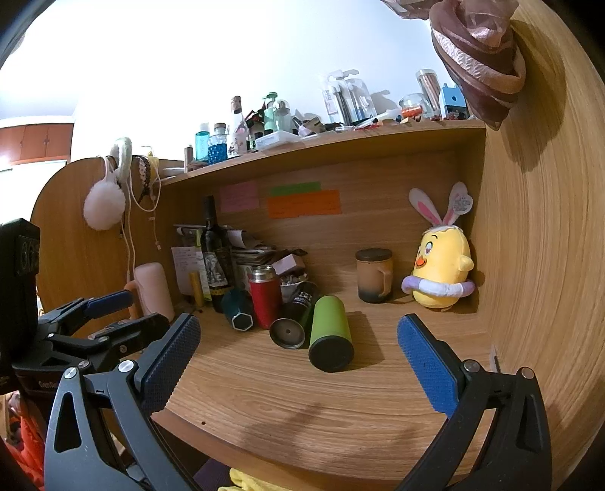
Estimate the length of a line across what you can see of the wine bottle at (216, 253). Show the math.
Real size ≈ 6.7 cm
Endpoints: (203, 256), (230, 251)
Apparent size = √((230 − 203)² + (256 − 251)²) = 27 px
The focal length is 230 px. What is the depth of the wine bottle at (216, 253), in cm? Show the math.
Depth = focal length × real size / apparent size = 230 × 6.7 / 27 = 57.1 cm
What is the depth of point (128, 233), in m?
0.482
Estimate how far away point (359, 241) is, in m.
0.598
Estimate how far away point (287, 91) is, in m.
0.587
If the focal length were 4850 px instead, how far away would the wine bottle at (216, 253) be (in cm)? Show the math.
Depth = focal length × real size / apparent size = 4850 × 6.7 / 27 = 1203.5 cm
